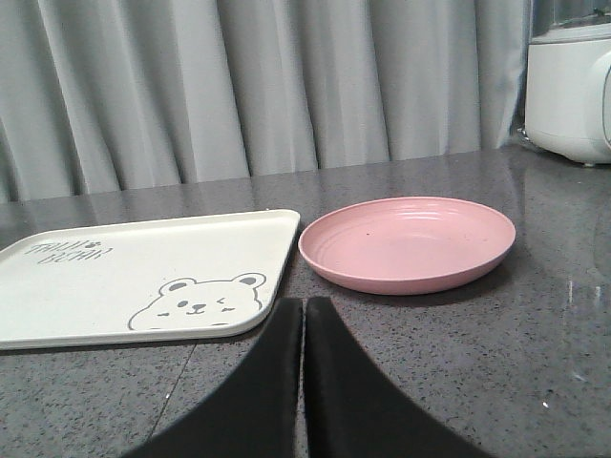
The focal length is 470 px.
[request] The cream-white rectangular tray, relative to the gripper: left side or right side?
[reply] Left.
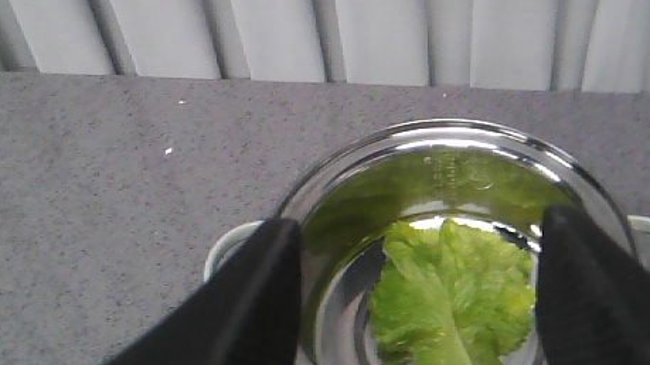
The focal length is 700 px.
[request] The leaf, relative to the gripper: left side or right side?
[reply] Right.
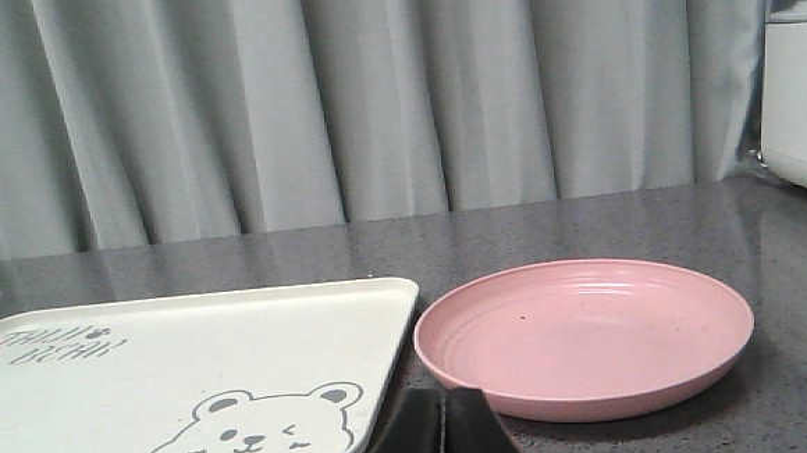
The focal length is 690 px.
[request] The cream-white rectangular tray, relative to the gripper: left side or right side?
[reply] Left.
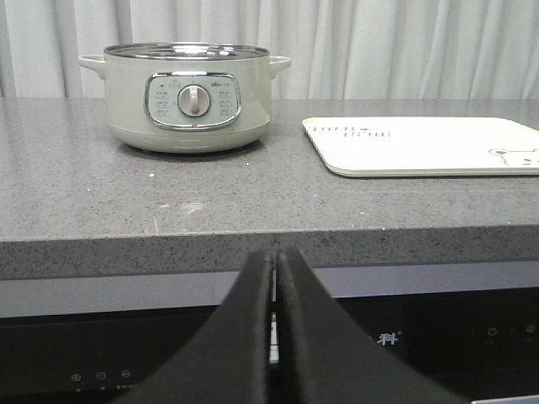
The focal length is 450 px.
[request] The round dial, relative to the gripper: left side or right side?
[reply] Left.
